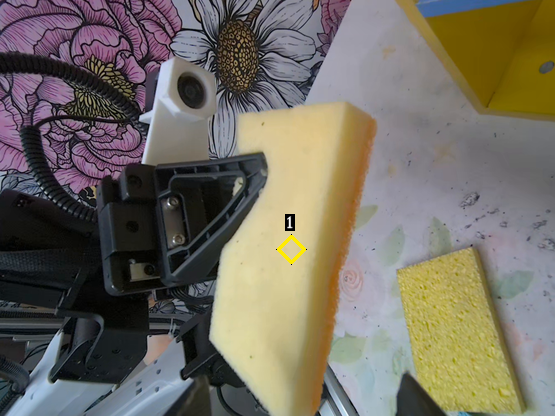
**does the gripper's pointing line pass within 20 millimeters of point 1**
no

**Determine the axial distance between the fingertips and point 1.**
35 millimeters

